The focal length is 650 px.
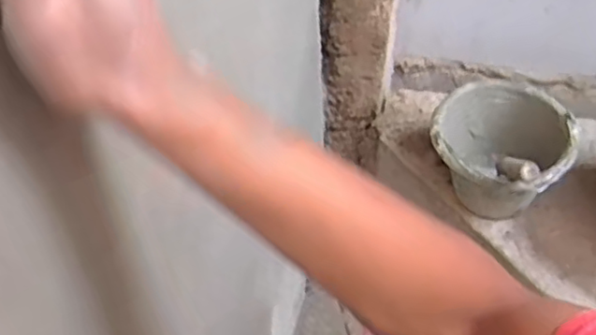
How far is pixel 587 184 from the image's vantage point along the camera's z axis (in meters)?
1.187

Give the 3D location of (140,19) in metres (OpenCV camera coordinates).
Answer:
(-0.069, -0.067, 0.323)

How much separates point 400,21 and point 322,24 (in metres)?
0.304

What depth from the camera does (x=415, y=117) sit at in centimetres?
135.3

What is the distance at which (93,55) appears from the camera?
30.5 centimetres

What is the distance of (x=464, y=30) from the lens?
1420 mm

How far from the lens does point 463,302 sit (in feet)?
1.273

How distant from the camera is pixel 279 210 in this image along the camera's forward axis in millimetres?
372

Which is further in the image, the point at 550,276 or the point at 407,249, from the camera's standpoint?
the point at 550,276

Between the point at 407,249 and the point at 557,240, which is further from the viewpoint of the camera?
the point at 557,240

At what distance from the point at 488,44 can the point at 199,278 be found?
1.020 m

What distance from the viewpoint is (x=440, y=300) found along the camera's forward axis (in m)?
0.390

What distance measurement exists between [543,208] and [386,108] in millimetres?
390

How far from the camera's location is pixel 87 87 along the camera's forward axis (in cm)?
31.1

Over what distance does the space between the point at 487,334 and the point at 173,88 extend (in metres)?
0.228

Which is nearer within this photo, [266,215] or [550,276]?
[266,215]

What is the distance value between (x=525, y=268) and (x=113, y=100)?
936 mm

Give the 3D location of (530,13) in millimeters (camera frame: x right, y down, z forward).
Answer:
(497, -330, 1359)

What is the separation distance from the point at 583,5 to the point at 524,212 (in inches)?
19.42

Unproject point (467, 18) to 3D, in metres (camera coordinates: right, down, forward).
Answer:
(0.367, -0.322, 1.396)

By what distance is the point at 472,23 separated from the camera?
4.607ft
